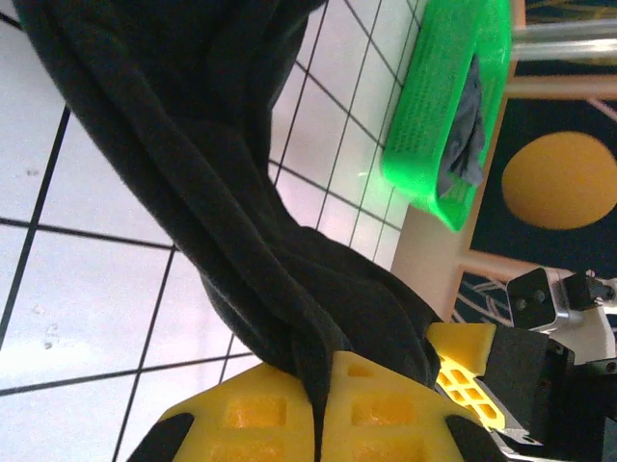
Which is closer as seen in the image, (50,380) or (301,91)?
(50,380)

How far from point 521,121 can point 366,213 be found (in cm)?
39.4

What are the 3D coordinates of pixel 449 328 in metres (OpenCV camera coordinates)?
(0.086, 0.058, 0.230)

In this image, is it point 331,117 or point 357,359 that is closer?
point 357,359

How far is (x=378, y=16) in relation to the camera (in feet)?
1.57

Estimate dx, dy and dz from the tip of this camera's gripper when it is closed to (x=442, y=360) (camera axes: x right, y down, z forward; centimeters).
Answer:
(7.9, 4.1, 13.1)

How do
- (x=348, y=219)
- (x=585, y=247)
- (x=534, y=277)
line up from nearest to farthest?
(x=534, y=277) → (x=348, y=219) → (x=585, y=247)

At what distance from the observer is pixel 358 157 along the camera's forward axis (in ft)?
1.69

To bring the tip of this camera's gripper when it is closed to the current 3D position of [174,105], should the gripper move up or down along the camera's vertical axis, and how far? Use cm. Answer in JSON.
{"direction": "up", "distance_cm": 11.5}

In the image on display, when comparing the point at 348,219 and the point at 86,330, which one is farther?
the point at 348,219

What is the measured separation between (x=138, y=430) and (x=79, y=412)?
62mm

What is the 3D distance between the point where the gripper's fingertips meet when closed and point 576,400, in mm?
198

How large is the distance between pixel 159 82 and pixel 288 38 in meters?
0.14

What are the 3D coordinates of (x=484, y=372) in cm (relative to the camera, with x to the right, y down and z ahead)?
(9.7, 7.6, 20.7)

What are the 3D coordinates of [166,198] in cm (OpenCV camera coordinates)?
(-2.9, -0.7, 7.8)

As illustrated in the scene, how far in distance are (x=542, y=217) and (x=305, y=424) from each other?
75.1 cm

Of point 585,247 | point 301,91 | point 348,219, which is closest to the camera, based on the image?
point 301,91

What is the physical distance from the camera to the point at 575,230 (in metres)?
0.65

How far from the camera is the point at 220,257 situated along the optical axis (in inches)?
3.10

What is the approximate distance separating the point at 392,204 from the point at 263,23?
418 millimetres

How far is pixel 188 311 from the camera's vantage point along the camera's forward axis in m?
0.33

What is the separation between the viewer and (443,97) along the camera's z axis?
507mm

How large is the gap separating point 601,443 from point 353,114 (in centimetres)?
39.8

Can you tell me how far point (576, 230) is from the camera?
2.136 feet

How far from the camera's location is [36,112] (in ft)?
0.68

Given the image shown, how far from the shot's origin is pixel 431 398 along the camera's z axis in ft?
0.22

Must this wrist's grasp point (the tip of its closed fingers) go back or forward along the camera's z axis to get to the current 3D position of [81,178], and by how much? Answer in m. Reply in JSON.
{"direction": "forward", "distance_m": 0.138}
